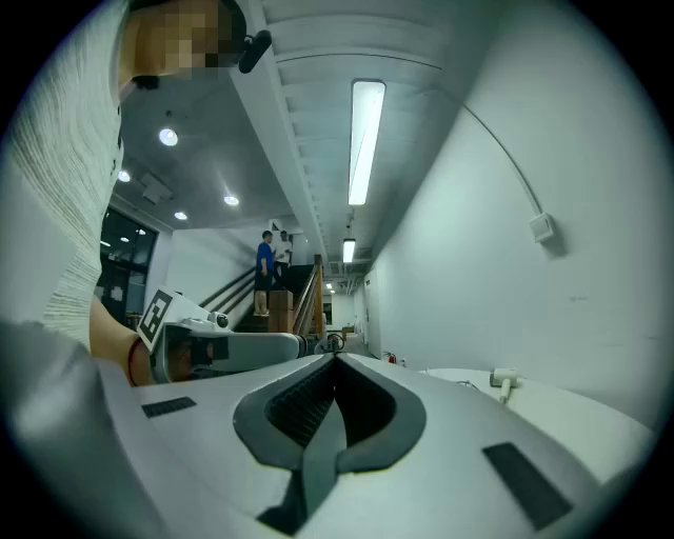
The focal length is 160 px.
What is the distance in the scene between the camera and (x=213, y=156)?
1.362 metres

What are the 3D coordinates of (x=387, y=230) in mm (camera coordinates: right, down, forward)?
(739, -598, 2333)

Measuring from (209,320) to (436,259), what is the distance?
1.336 m

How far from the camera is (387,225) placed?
2325mm

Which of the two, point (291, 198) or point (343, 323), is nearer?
point (291, 198)

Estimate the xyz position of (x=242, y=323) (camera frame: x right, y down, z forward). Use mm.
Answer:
(-1628, 929, 2393)

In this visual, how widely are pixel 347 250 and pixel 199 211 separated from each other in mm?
2382

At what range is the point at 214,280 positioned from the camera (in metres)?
1.934

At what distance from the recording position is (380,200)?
1970 millimetres

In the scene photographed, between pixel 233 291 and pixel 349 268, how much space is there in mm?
2615

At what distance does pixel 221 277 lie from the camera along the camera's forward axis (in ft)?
6.860

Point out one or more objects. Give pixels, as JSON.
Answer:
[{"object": "dryer", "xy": [504, 378]}]

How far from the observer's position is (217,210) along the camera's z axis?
80.99 inches

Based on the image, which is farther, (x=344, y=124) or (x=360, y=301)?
(x=360, y=301)

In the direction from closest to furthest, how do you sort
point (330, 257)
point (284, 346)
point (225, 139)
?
point (284, 346) → point (225, 139) → point (330, 257)

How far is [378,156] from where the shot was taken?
4.409 feet

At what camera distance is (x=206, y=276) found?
1.809 meters

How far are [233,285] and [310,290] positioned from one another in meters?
1.317
